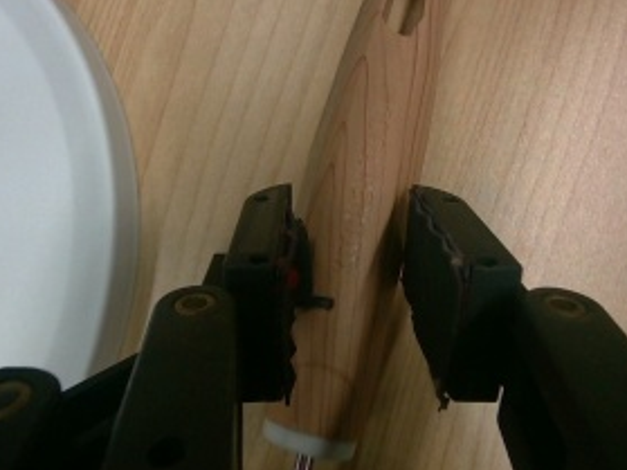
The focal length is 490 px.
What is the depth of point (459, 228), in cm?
8.0
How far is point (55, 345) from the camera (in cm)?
12.4
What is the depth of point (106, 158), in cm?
12.7
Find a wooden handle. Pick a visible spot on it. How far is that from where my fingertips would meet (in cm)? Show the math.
Where the fingertips would meet: pixel (349, 220), depth ≈ 11.2 cm
Wooden handle: pixel (369, 142), depth ≈ 9.2 cm
Forward = object depth − fingertip depth = 9.2 − 11.2 = -2.0 cm
Right of the fingertips ≈ 0.2 cm
Down from the fingertips ≈ -1.5 cm
Total distance = √(forward² + right² + down²) = √((-2.0)² + 0.2² + (-1.5)²) = 2.5 cm
